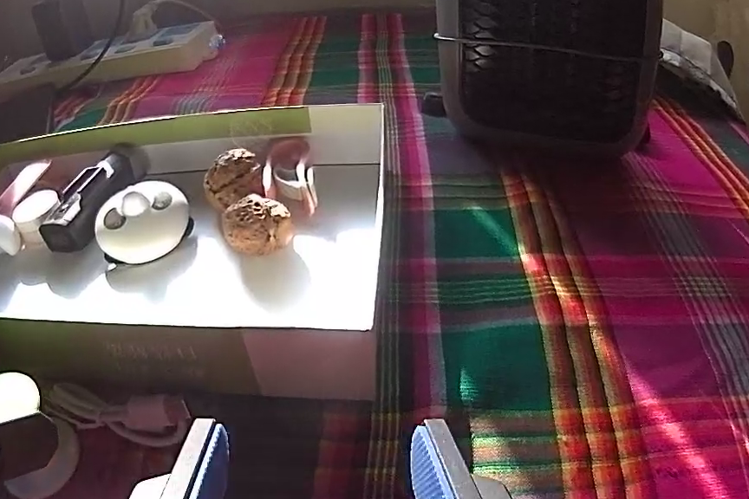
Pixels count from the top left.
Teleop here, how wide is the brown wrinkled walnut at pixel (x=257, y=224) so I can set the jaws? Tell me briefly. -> The brown wrinkled walnut at pixel (x=257, y=224) is approximately 2.9 cm in width.
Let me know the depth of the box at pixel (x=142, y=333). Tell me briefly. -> The distance from the camera to the box at pixel (x=142, y=333) is 15.8 cm.
